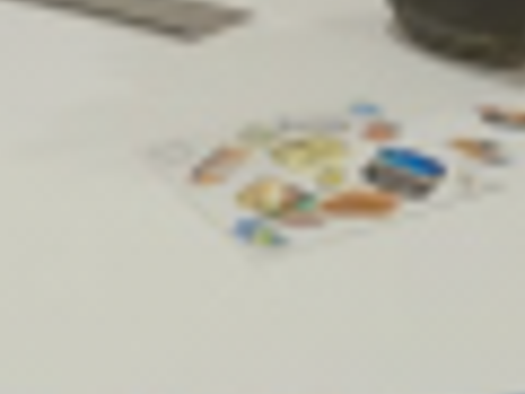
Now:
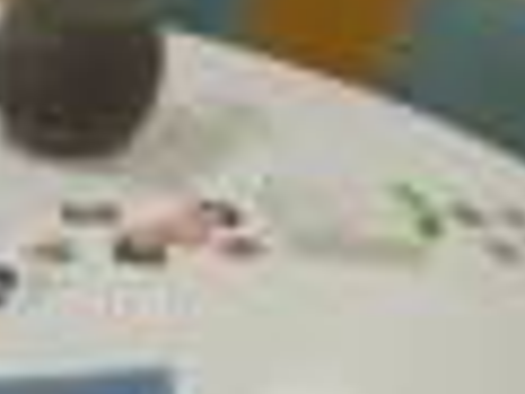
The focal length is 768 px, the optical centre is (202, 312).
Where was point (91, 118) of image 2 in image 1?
[505, 18]
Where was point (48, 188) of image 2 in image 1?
[456, 88]
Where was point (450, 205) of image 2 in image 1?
out of view
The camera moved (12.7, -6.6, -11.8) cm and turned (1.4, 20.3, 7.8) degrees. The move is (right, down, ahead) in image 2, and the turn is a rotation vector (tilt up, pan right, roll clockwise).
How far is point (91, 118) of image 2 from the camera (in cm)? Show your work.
Same point in image 1: (505, 18)
Lens distortion: too large to triangulate
Depth by eye ≈ 79.8 cm
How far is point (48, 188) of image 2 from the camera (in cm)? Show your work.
Same point in image 1: (456, 88)
Lens distortion: too large to triangulate
Depth by eye ≈ 79.0 cm
